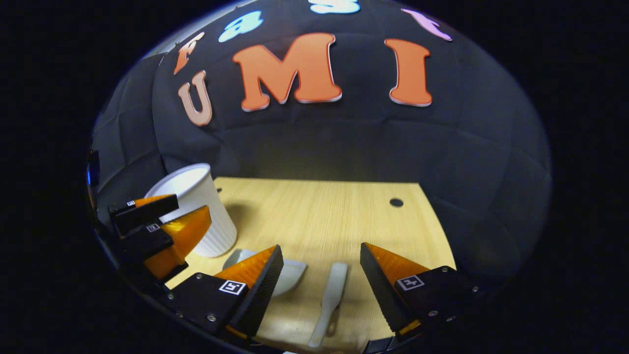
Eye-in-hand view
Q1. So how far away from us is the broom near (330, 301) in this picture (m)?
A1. 0.216 m from the camera.

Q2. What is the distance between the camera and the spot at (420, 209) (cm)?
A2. It's roughly 40.5 cm from the lens.

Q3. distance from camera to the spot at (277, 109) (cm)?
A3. Close to 45.9 cm.

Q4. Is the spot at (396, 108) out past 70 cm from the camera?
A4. no

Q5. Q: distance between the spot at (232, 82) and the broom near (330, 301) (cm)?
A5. Close to 75.7 cm.

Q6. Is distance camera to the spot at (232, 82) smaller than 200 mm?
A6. no

